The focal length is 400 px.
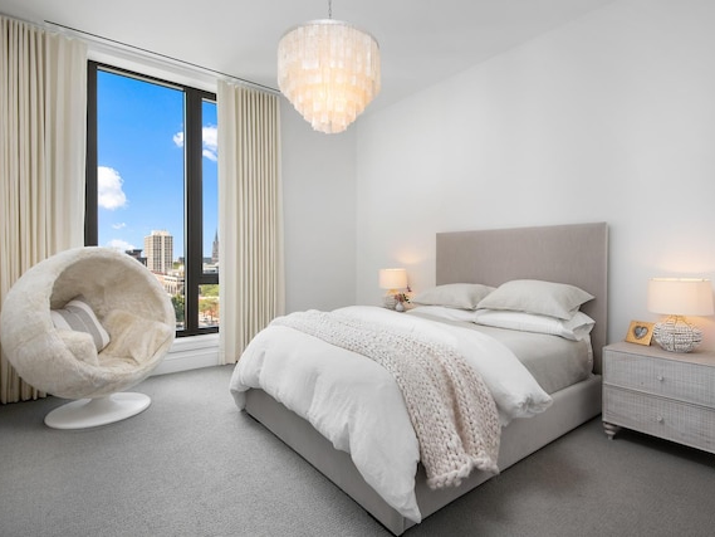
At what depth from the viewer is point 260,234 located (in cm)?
410

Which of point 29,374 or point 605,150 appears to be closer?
point 29,374

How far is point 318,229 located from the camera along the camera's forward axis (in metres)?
4.64

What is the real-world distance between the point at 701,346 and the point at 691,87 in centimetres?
151

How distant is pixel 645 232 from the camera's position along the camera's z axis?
2.52 meters

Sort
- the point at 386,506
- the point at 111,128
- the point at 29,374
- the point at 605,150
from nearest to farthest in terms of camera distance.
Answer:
the point at 386,506 < the point at 29,374 < the point at 605,150 < the point at 111,128

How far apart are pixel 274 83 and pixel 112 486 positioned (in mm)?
3569

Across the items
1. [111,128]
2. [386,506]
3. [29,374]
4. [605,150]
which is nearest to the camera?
[386,506]

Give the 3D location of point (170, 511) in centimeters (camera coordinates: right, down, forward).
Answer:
(-77, 100, 168)

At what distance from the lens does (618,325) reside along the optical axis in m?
2.67

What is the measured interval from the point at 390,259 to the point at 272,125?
1890 mm

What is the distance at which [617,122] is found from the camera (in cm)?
265

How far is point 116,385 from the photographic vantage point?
7.93ft

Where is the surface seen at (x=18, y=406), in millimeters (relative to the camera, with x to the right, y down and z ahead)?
(-2332, 952, 2825)

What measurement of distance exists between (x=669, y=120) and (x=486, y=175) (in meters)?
1.33

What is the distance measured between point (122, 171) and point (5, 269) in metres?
1.28

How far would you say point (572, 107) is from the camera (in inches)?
114

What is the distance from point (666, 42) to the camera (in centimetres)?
242

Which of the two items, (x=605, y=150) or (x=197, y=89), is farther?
(x=197, y=89)

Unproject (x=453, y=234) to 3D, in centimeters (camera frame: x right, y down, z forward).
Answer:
(89, -31, 372)

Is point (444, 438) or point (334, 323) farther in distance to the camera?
point (334, 323)

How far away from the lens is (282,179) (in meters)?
4.30

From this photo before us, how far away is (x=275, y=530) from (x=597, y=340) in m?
2.32
